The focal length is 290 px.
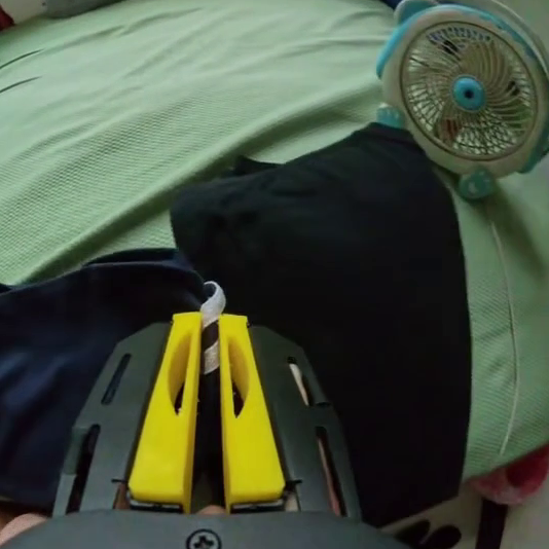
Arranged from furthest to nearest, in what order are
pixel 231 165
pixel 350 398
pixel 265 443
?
pixel 231 165 → pixel 350 398 → pixel 265 443

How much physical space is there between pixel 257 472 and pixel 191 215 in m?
0.219

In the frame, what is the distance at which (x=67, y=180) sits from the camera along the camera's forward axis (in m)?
0.346

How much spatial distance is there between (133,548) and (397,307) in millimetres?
212

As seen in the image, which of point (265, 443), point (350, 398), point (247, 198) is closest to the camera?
point (265, 443)

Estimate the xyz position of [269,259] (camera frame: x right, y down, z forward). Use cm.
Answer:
(-0.3, -1.1, 21.3)

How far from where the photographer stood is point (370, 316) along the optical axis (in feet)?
0.661

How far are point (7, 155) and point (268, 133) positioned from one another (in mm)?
460

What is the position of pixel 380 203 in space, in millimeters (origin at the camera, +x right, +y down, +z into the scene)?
(90, -61, 237)

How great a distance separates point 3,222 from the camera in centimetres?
30.6

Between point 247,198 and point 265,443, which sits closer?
point 265,443

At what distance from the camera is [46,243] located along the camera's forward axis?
0.306 m

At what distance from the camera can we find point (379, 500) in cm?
17.2

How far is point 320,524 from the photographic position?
0.140 ft

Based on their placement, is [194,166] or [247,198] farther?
[194,166]

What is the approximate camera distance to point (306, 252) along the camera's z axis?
0.700 ft

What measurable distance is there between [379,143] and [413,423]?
0.821 ft

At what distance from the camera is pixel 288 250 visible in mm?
214

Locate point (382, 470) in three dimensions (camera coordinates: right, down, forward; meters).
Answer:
(0.087, 0.137, 0.174)

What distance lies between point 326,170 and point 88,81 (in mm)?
552

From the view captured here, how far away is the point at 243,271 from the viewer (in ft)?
0.704

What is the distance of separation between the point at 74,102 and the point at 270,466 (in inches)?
25.22
